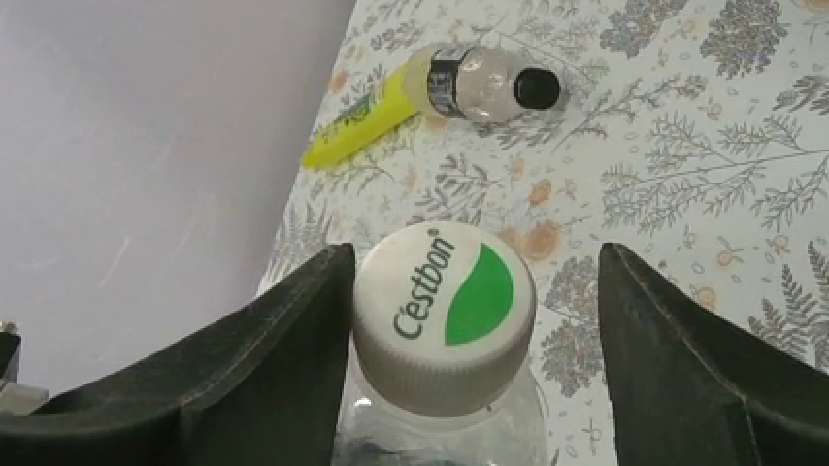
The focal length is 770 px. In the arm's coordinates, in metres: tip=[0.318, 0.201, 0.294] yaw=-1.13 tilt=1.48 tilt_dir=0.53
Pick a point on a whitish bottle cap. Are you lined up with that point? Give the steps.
Whitish bottle cap: pixel (445, 298)
Spot straight below the gripper: (475, 263)
Offset right in the image ~ 0.008 m (as if seen from straight overhead; perspective puts the point's pixel left of the landing spot)
Offset up in the image ~ -0.014 m
Image right, in the arm's axes = (cos(yaw), sin(yaw)) = (cos(-1.13), sin(-1.13)) = (0.427, -0.904)
Image up, in the arm's axes = (-sin(yaw), cos(yaw)) = (0.904, 0.427)
Move = offset right * image right + offset up * image up = 0.008 * (0.427, -0.904) + (-0.014) * (0.904, 0.427) = (-0.009, -0.013) m
Goal = tip + move = (0.318, 0.201) + (-0.009, -0.013) = (0.309, 0.188) m
Distance to move = sqrt((-0.009)**2 + (-0.013)**2) = 0.016 m
Lined up (within 0.02 m)? 0.016 < 0.02, so yes
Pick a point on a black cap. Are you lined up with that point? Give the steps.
Black cap: pixel (534, 84)
Spot straight below the gripper: (475, 263)
Offset right in the image ~ -0.188 m (as if seen from straight overhead; perspective puts the point's pixel right of the landing spot)
Offset up in the image ~ 0.284 m
Image right, in the arm's axes = (cos(yaw), sin(yaw)) = (cos(-1.13), sin(-1.13)) = (0.427, -0.904)
Image up, in the arm's axes = (-sin(yaw), cos(yaw)) = (0.904, 0.427)
Move = offset right * image right + offset up * image up = -0.188 * (0.427, -0.904) + 0.284 * (0.904, 0.427) = (0.176, 0.291) m
Goal = tip + move = (0.318, 0.201) + (0.176, 0.291) = (0.494, 0.492) m
Distance to move = sqrt(0.176**2 + 0.291**2) = 0.340 m
Lined up (within 0.02 m)? 0.340 >= 0.02, so no
